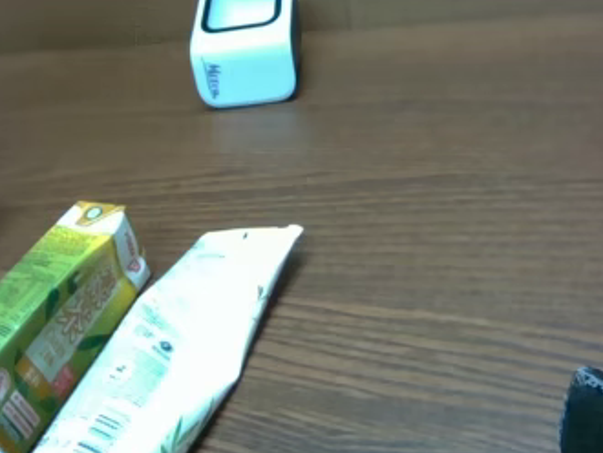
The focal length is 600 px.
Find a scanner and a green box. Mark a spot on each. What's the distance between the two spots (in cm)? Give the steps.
Scanner: at (247, 33), depth ≈ 50.4 cm
Green box: at (50, 320), depth ≈ 29.7 cm
Gap across the image ≈ 21.5 cm
Depth gap = 50.4 - 29.7 = 20.7 cm
Total distance = √(gap across the image² + depth gap²) = √(21.5² + 20.7²) = 29.8 cm
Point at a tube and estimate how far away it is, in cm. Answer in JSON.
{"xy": [170, 358], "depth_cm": 28.4}
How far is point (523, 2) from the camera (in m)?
0.57
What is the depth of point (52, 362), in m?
0.30
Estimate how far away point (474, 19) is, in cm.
59.1
